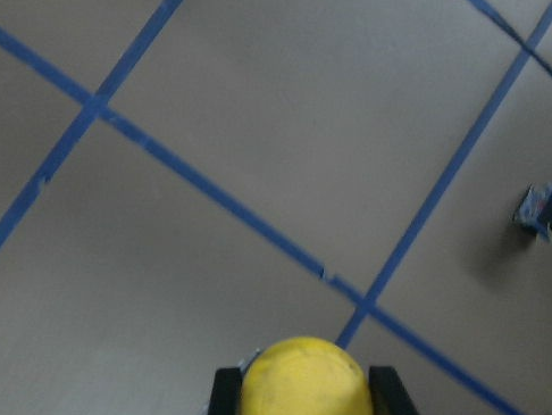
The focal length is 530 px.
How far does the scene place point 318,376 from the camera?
14.9 centimetres

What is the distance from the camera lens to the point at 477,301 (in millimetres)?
427

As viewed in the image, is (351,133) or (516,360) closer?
(351,133)

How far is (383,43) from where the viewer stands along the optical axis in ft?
1.309

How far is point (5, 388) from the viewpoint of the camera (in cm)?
33.9

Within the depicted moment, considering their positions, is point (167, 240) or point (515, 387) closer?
point (167, 240)

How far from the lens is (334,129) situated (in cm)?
39.2

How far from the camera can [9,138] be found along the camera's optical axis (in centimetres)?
33.5

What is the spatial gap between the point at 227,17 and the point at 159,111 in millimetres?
82

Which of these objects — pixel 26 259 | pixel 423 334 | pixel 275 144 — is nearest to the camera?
pixel 26 259

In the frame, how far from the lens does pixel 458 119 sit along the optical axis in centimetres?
41.7

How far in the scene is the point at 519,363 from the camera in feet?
1.440

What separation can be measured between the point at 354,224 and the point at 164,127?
15.6cm

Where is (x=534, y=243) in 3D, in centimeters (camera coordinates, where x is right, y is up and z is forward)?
(21.2, -3.0, 43.9)

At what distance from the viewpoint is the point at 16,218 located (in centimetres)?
33.8

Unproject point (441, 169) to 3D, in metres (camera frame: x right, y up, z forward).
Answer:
(0.129, 0.029, 0.415)

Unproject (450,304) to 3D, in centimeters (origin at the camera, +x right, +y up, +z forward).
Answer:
(13.8, -7.6, 42.1)

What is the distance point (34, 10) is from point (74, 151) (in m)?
0.093

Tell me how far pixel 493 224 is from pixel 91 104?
1.045 ft

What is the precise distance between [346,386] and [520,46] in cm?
37.7

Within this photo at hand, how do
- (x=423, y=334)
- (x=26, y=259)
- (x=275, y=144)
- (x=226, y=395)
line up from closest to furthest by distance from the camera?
(x=226, y=395) → (x=26, y=259) → (x=275, y=144) → (x=423, y=334)

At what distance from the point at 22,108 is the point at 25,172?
1.61 inches

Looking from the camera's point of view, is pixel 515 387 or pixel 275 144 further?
pixel 515 387
